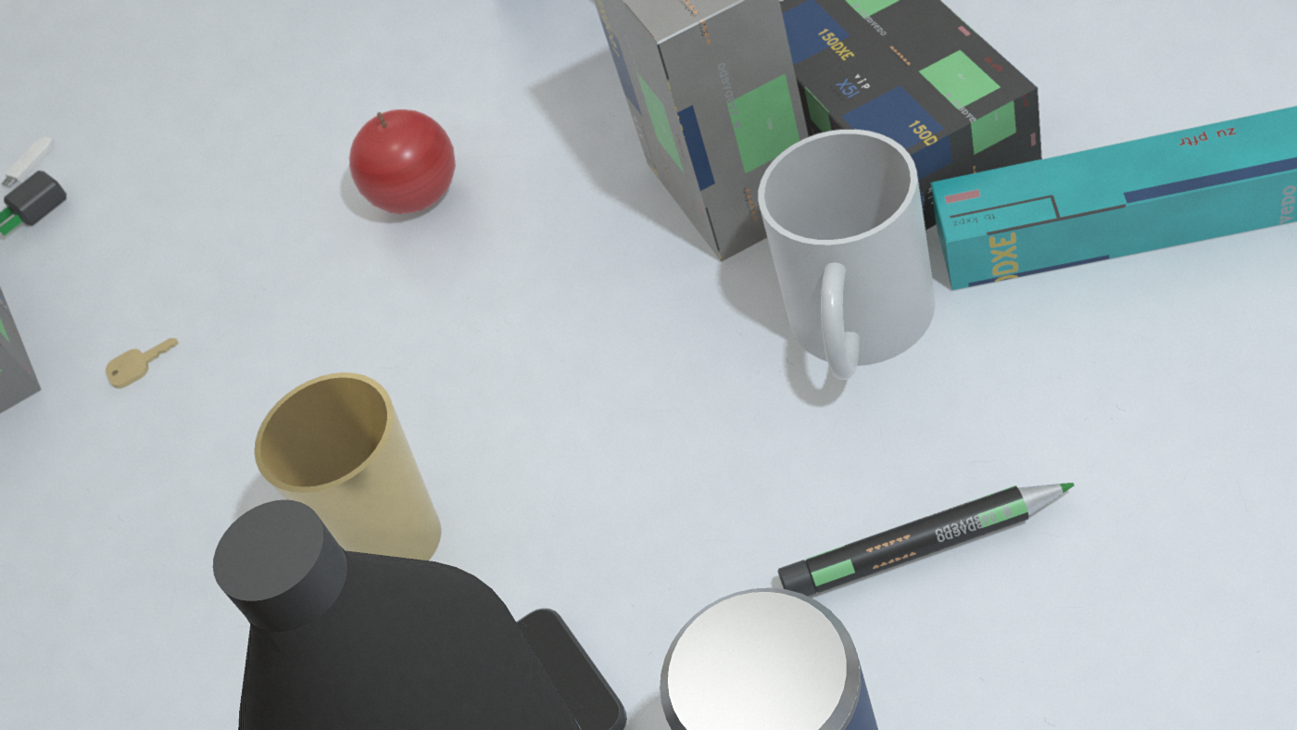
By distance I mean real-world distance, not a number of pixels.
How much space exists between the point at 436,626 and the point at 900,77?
0.488m

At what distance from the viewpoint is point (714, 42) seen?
0.750 meters

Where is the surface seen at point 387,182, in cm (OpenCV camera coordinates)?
(-14.9, -10.4, 89.7)

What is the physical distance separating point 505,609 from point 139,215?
623 millimetres

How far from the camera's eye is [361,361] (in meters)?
0.870

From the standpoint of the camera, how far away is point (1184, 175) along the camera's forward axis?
0.765m

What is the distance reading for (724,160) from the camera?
804 millimetres

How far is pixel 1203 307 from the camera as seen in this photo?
760 mm

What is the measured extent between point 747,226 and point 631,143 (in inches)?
4.78

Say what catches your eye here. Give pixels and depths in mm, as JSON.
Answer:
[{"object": "box", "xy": [912, 85], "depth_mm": 817}, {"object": "plug", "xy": [31, 201], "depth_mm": 1004}]

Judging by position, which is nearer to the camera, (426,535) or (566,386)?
(426,535)

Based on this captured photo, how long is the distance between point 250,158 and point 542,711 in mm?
629

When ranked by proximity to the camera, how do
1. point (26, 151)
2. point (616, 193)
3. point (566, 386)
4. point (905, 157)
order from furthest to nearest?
point (26, 151) > point (616, 193) > point (566, 386) > point (905, 157)

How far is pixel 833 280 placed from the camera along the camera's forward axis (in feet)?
2.362

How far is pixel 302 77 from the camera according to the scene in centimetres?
104.5

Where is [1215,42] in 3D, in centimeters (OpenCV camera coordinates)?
(31.4, -17.8, 86.8)

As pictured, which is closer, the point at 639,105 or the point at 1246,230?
the point at 1246,230

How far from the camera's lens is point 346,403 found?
747 millimetres
